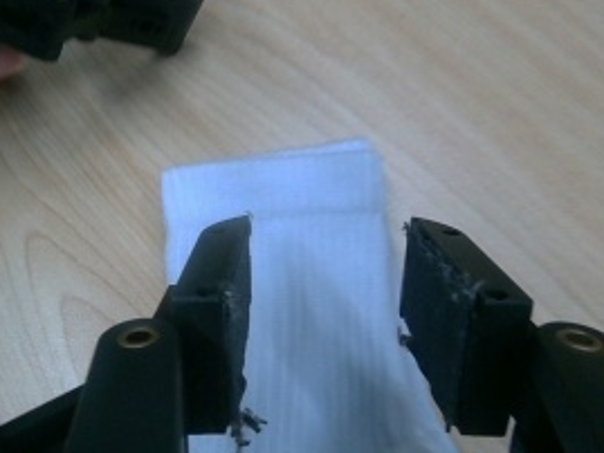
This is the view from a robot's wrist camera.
Comparing the white sock located at 322,306 and the spot at 598,39, the smaller distance from the camera belongs to the white sock located at 322,306.
Seen from the camera, the spot at 248,420 lies at a depth of 14 cm.
The spot at 165,229 sits 17 cm from the camera.
In this image, the depth of the spot at 299,321 is roughly 15 cm.
The camera depth at the spot at 593,317 is 15 cm.
From the lens, the spot at 14,216 is about 17 cm away.
